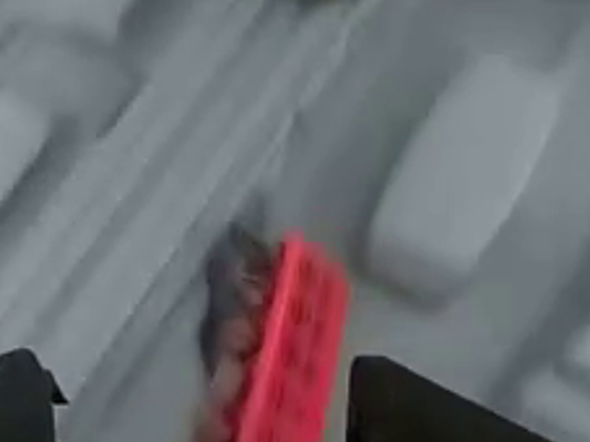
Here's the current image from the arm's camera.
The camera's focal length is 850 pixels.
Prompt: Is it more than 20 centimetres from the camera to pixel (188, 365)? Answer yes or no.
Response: no

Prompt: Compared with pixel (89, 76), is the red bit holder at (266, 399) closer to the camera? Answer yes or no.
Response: yes

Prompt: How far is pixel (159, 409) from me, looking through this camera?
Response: 13.7 centimetres

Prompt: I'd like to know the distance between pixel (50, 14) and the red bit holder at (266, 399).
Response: 9.0 centimetres

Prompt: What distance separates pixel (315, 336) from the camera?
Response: 14.2 centimetres

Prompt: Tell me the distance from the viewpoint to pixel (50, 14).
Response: 16.8 centimetres

